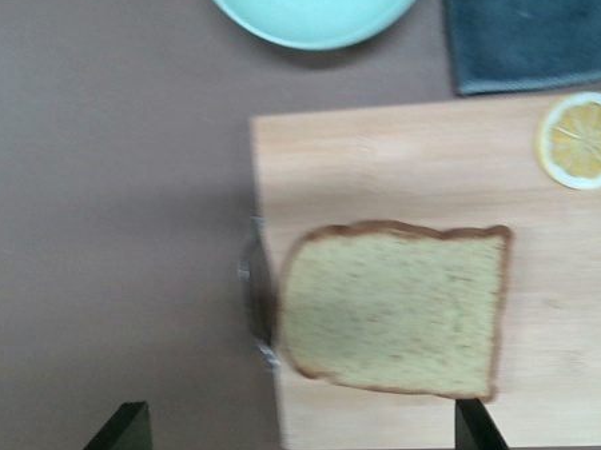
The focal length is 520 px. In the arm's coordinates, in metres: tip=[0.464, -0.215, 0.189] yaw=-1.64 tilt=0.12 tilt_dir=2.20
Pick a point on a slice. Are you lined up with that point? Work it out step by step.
Slice: pixel (390, 305)
Where the gripper would land: (342, 264)
Error right in the image: about 0.030 m
Error up in the image: about -0.027 m
Image right, in the arm's axes = (cos(yaw), sin(yaw)) = (cos(-1.64), sin(-1.64)) = (-0.069, -0.998)
Image up, in the arm's axes = (-sin(yaw), cos(yaw)) = (0.998, -0.069)
Move = error right * image right + error up * image up = 0.030 * (-0.069, -0.998) + (-0.027) * (0.998, -0.069) = (-0.029, -0.028) m
Goal = tip + move = (0.464, -0.215) + (-0.029, -0.028) = (0.435, -0.243) m
Length of the move = sqrt((-0.029)^2 + (-0.028)^2) = 0.040 m
Lined up (within 0.02 m)? 0.040 >= 0.02, so no
